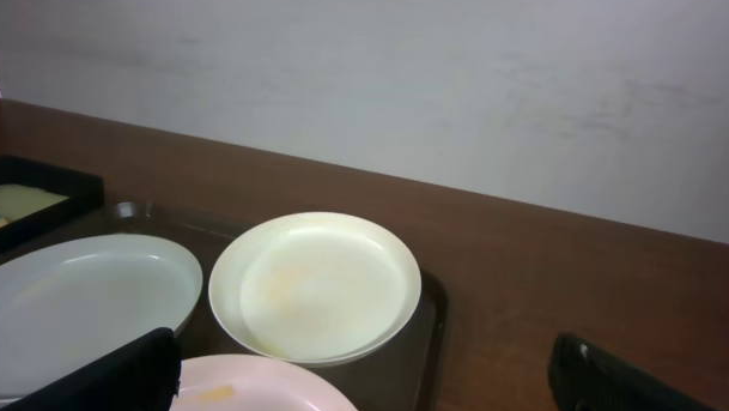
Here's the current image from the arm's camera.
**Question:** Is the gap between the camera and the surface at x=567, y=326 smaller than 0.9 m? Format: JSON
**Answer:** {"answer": true}

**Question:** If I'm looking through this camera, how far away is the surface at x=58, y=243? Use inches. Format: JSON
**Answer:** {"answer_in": 15.6}

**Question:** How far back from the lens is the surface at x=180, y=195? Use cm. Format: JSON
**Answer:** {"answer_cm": 53.1}

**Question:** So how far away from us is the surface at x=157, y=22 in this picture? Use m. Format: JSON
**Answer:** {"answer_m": 0.669}

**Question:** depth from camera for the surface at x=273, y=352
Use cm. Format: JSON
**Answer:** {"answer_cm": 30.3}

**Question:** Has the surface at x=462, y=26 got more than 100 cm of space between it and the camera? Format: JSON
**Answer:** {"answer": false}

